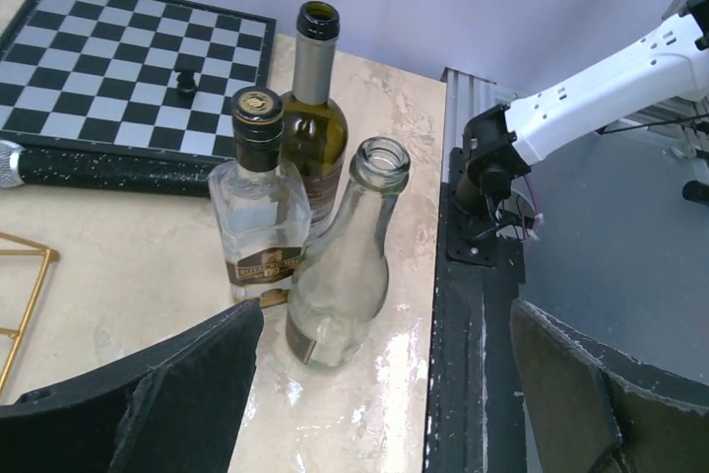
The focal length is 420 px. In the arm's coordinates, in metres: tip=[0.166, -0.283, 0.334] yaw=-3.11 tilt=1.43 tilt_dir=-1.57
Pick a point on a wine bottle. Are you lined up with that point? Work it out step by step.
Wine bottle: pixel (316, 132)
Spot straight below the gripper: (319, 443)
Error right in the image ≈ -0.039 m
Error up in the image ≈ 0.200 m
Image right, in the arm's axes = (cos(yaw), sin(yaw)) = (cos(-3.11), sin(-3.11)) = (-1.000, -0.032)
Image up, in the arm's axes = (-sin(yaw), cos(yaw)) = (0.032, -1.000)
Move = error right × image right + error up × image up = -0.039 × (-1.000, -0.032) + 0.200 × (0.032, -1.000) = (0.045, -0.199) m
Target = tip + move = (0.166, -0.283) + (0.045, -0.199) = (0.211, -0.482) m
Distance to move = √(0.045² + (-0.199)²) = 0.204 m
Lined up (within 0.02 m)? 0.204 ≥ 0.02, so no
